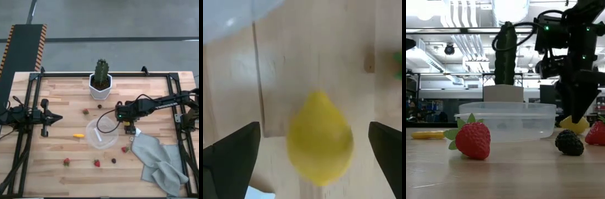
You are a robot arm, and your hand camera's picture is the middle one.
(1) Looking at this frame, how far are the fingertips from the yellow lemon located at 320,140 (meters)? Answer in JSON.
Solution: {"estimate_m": 0.007}
